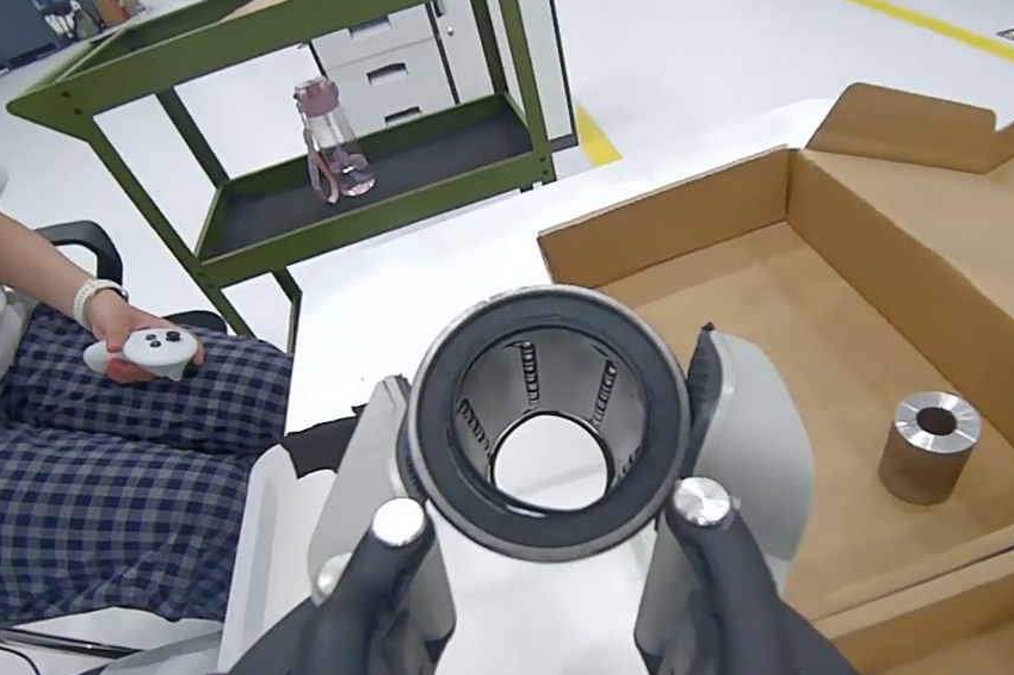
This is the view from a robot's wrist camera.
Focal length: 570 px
Would you say the small metal cylinder near (929, 446) or the green cart near (288, 22) is farther from the camera?
(A) the small metal cylinder (B) the green cart
Answer:
B
What is the true length of the small metal cylinder near (929, 446), not its size in pixels?
(A) 11.5 cm (B) 21.5 cm (C) 6.1 cm (D) 40.3 cm
Answer:
C
Quick check: how far is the small metal cylinder near (929, 446) from the green cart near (288, 22)?
(A) 55.6 cm (B) 91.5 cm
Answer:
B
